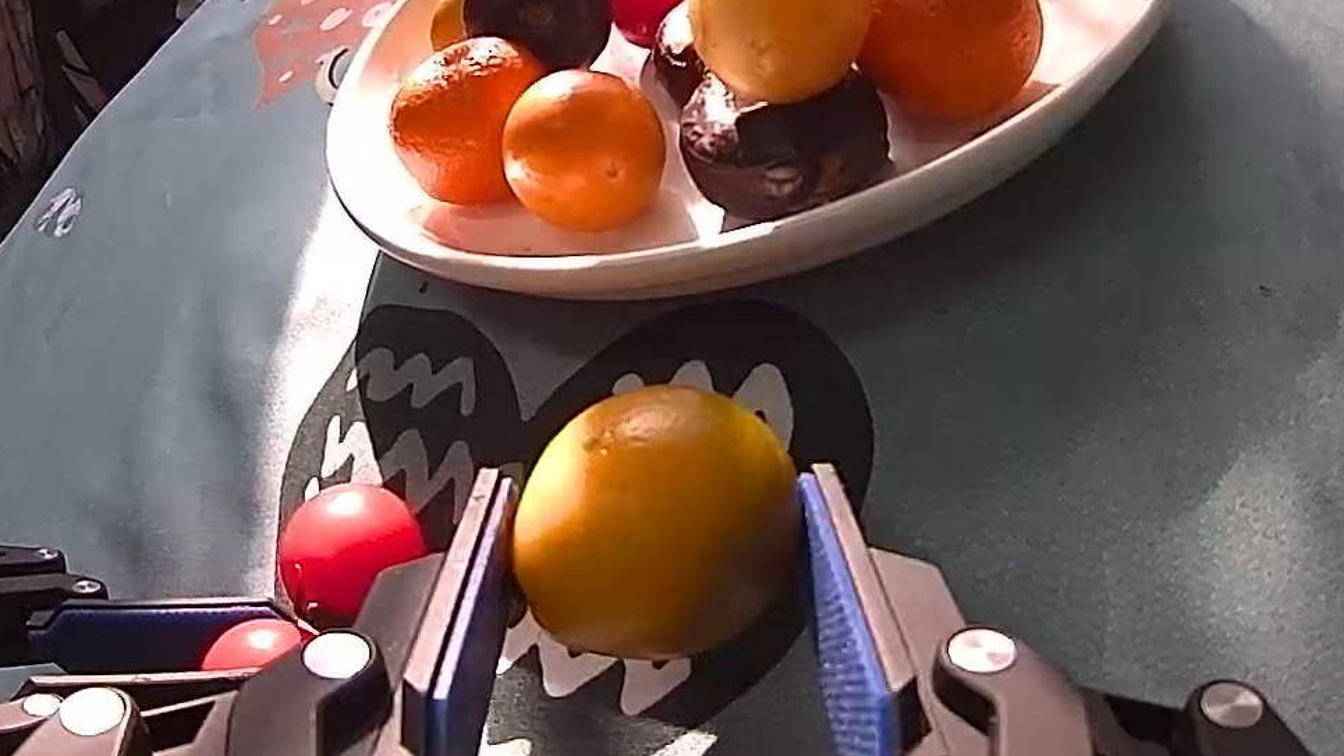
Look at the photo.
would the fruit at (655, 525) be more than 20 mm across yep
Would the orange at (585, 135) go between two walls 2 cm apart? nope
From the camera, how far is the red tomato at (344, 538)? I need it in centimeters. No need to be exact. 15 cm
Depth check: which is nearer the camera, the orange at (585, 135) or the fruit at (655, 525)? the fruit
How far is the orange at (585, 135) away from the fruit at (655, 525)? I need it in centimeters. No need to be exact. 10 cm
